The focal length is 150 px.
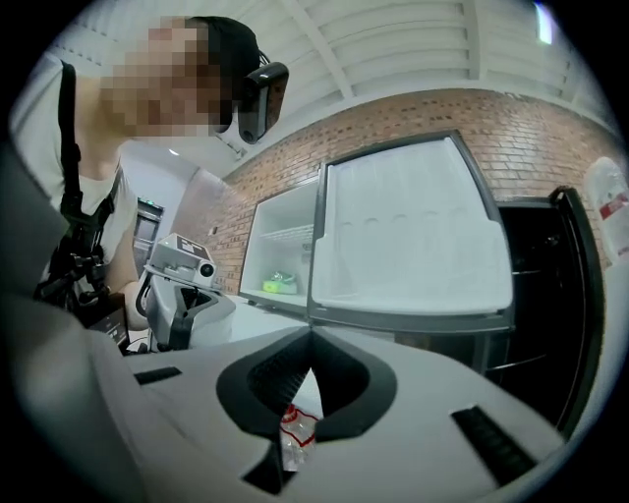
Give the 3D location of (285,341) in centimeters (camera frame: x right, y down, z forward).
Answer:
(-1.7, 5.6, 8.3)

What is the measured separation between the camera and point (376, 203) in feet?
0.877

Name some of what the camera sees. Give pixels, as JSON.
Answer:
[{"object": "red label", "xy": [292, 432]}]

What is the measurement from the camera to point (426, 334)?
0.581 feet

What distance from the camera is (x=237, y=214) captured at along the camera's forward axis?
1.512m

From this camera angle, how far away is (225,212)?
170.3cm

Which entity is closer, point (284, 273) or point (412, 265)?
point (412, 265)

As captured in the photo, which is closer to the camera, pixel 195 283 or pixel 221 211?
pixel 195 283

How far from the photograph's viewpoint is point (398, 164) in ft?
0.839

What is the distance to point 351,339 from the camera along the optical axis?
0.083m

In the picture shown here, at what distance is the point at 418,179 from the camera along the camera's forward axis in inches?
9.08

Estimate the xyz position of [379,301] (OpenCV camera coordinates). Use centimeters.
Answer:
(11.0, 8.4, 22.8)

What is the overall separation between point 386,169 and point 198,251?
36.9 cm

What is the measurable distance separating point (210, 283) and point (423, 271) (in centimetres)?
30.8

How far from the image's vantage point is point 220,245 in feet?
5.155

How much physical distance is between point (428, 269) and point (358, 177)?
0.749 feet

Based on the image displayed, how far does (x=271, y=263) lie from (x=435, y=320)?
0.568 meters

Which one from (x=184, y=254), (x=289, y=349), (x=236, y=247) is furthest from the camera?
(x=236, y=247)
